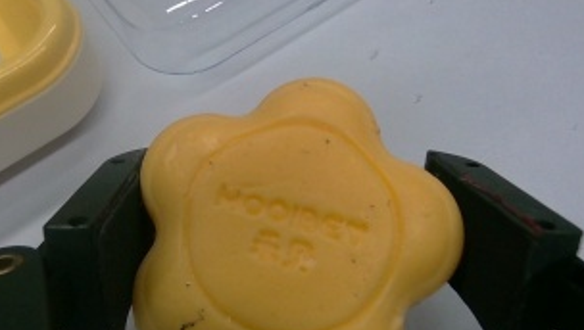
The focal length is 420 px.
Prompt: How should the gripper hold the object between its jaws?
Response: Gently, by its opposite sides

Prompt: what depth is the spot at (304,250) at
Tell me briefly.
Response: Relative to the camera, the spot at (304,250) sits at a depth of 3 inches.

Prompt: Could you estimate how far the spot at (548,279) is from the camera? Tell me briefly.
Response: The camera is separated from the spot at (548,279) by 3 inches.

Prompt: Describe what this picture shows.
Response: A yellow-orange, flower-shaped object that looks like a bar of soap sits between two dark gripper jaws over a pale surface, with a clear plastic container and a yellow and white dish-like item behind it.

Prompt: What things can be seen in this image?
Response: Flower-shaped soap-like bar, dark gripper jaws, clear plastic container, yellow and white dish-like item, pale surface

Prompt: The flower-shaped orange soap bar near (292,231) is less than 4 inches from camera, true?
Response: yep

